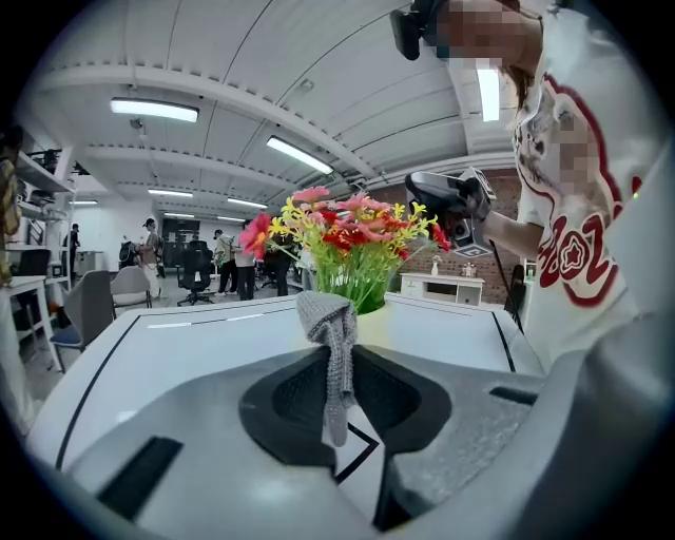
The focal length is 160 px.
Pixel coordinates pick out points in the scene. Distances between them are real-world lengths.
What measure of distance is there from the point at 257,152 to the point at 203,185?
2.535 m

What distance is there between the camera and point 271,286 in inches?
188.62

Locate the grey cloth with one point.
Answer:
(329, 322)

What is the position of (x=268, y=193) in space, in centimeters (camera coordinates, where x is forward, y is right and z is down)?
(458.0, -229.1, -240.2)

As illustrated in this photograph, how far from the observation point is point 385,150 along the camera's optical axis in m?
2.479

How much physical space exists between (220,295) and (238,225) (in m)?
3.010

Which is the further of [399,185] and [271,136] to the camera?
[399,185]

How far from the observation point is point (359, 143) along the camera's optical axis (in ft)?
7.829

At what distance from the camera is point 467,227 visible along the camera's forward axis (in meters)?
0.210

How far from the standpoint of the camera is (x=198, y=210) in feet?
14.280

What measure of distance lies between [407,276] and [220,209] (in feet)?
20.113

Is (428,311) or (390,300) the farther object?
(390,300)

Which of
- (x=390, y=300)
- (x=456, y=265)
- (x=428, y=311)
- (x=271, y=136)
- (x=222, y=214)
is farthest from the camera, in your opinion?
(x=222, y=214)

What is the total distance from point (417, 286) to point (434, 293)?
432 mm

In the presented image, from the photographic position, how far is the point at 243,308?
358mm

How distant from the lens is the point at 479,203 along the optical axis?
195mm

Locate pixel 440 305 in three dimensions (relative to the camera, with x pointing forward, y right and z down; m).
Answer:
(0.455, 0.320, 0.118)

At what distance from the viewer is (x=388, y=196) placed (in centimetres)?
320.2
